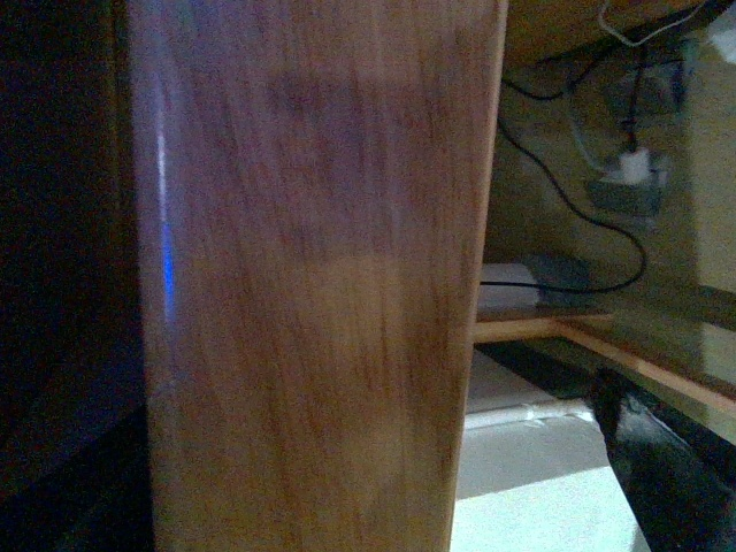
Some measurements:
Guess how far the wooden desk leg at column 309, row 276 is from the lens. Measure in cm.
6.5 centimetres from the camera.
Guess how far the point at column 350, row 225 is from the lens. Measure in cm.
6.5 centimetres from the camera.
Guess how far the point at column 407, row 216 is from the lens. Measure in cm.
6.7 centimetres from the camera.
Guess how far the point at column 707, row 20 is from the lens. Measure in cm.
60.8 centimetres from the camera.
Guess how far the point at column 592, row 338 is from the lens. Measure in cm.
65.3 centimetres from the camera.
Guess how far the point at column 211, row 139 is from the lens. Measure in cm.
5.9 centimetres from the camera.
